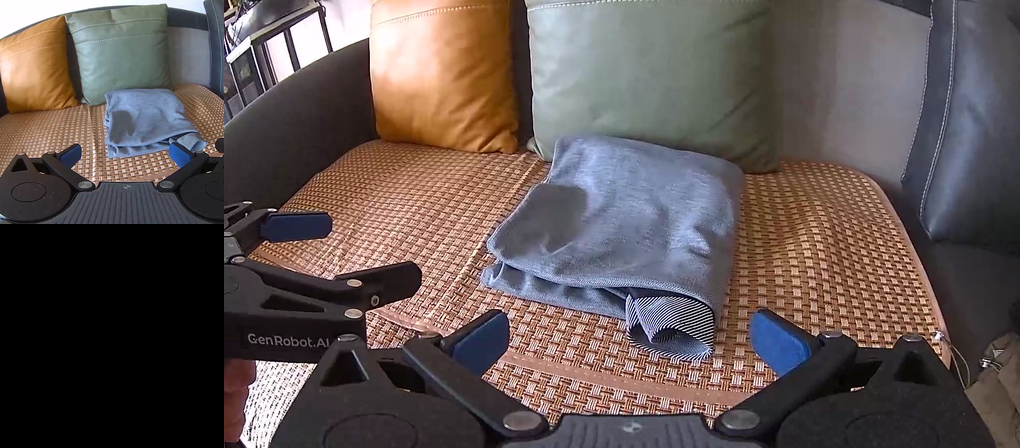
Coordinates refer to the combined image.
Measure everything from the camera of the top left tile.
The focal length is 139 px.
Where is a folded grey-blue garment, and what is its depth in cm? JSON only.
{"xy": [144, 119], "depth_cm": 41.2}
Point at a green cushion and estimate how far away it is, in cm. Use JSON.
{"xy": [120, 53], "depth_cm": 49.5}
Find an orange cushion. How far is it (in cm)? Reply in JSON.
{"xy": [36, 64], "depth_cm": 45.4}
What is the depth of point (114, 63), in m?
0.51
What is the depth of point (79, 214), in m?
0.04
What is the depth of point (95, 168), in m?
0.32
